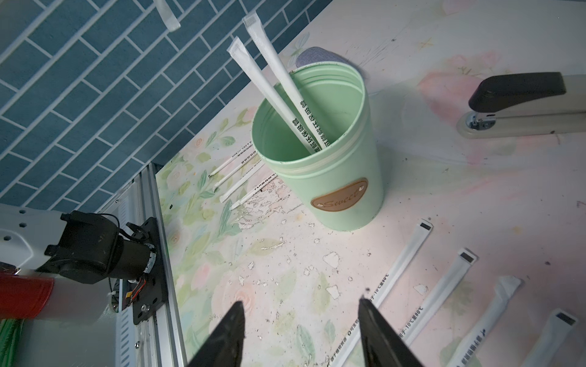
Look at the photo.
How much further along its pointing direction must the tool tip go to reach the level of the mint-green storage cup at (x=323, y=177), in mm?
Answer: 98 mm
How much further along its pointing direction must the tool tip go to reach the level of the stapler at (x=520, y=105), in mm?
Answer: 164 mm
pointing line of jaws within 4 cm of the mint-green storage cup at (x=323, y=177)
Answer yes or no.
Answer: yes
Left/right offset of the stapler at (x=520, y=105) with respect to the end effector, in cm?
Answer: right 22.7 cm
